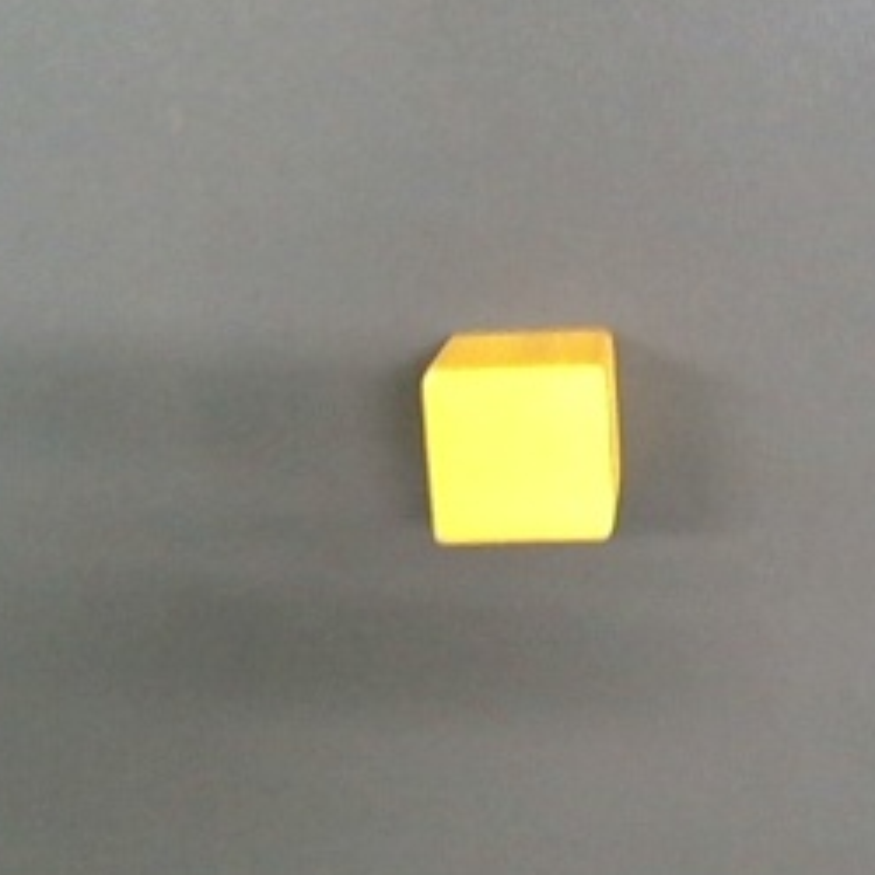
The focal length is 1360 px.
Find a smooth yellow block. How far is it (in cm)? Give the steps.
Location: (523, 404)
Edges: (425, 439), (617, 434)
Apparent span = √((617 − 425)² + (439 − 434)²) = 192 px
True span ≈ 5.2 cm
Depth = focal length × true span ÷ apparent span = 1360 × 5.2 ÷ 192 = 36.8 cm
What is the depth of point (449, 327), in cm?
41.5
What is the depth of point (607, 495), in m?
0.37
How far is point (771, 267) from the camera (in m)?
0.41
